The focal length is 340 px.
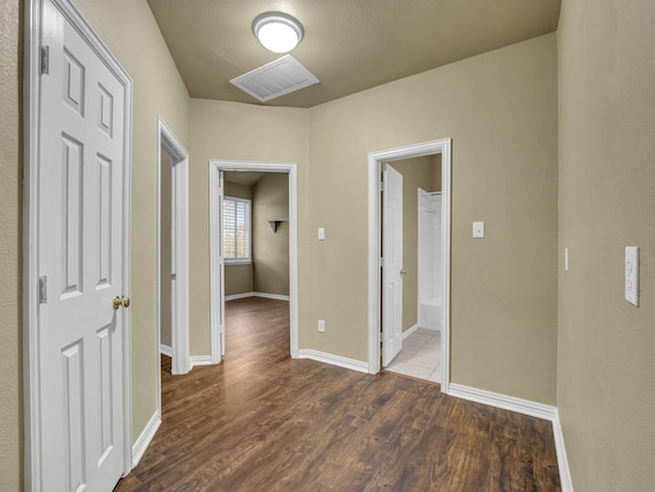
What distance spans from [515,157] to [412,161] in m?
1.99

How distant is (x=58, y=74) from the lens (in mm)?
1144

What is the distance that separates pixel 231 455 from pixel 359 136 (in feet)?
8.61

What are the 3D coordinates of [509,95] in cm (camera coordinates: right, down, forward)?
(129, -107, 237)

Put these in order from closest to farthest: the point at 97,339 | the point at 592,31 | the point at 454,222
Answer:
the point at 592,31
the point at 97,339
the point at 454,222

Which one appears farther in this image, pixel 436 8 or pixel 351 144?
pixel 351 144

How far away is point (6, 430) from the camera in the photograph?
96 centimetres

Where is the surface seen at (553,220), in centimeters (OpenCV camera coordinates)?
(151, -17, 223)

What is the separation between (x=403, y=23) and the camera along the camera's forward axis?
84.1 inches

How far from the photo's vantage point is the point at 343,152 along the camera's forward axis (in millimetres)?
3185

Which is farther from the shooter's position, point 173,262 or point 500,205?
point 173,262

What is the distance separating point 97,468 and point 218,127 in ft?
9.03

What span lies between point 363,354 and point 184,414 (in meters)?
1.54

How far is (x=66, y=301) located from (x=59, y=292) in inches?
2.2

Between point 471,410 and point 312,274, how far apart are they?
180 cm

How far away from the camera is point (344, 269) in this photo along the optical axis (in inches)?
126

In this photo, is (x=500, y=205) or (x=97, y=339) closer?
(x=97, y=339)

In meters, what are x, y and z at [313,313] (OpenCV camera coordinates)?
(-0.14, 0.70, 3.43)

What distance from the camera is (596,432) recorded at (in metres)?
1.01

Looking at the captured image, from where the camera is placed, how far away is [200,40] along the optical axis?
91.4 inches

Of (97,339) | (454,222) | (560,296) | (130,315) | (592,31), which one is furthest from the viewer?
(454,222)

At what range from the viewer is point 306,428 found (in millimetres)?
2151

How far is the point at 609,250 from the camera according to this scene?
0.93m
